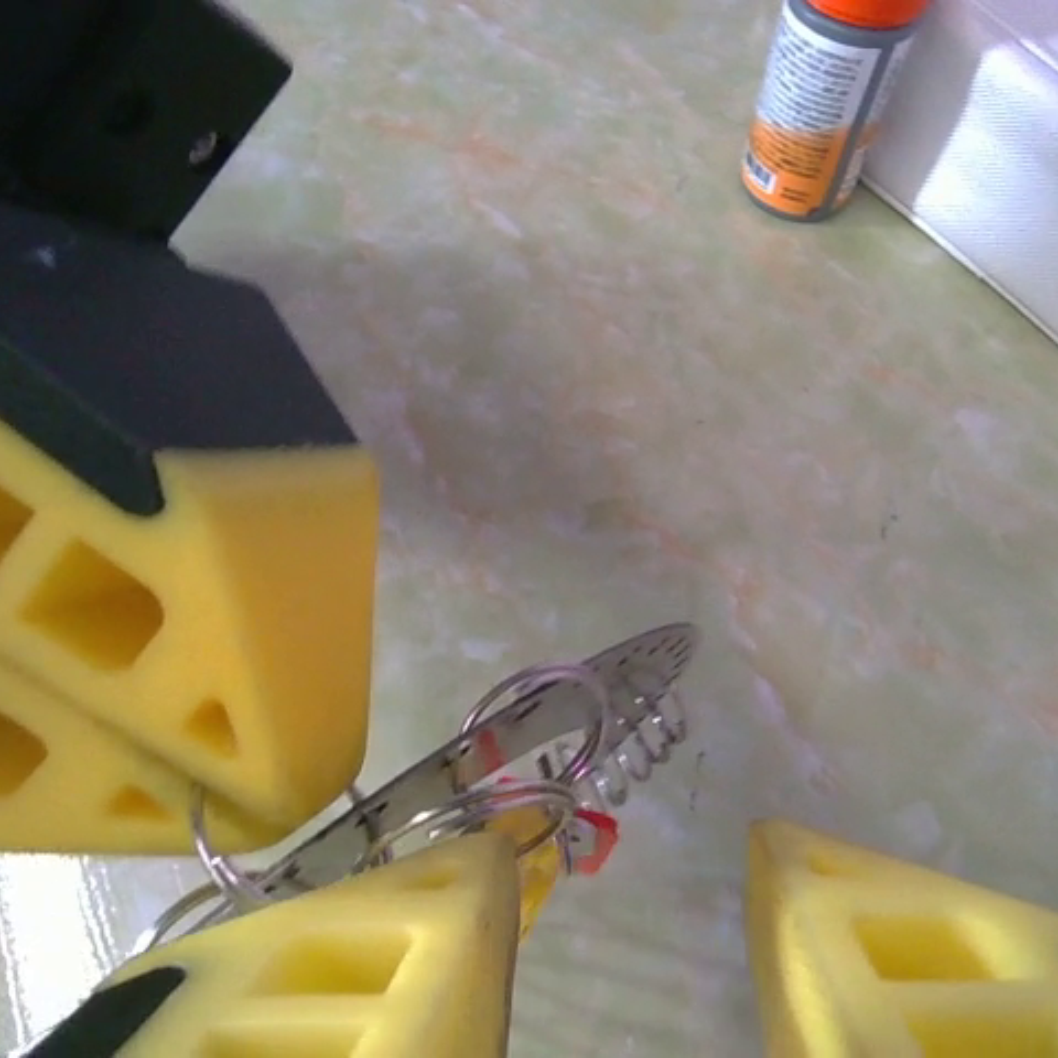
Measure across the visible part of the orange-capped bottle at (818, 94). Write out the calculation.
Real span: about 4.9 cm
Edges: (765, 73), (877, 118)
Apparent span = sqrt((877 - 765)^2 + (118 - 73)^2) = 121 px
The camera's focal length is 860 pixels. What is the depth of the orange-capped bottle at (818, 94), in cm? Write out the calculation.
Depth = focal length * real span / apparent span = 860 * 4.9 / 121 = 34.8 cm
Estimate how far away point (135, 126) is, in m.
0.104
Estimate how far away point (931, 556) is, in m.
0.308
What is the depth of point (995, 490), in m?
0.326
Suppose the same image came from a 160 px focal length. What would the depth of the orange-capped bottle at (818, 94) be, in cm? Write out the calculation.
Depth = focal length * real span / apparent span = 160 * 4.9 / 121 = 6.5 cm
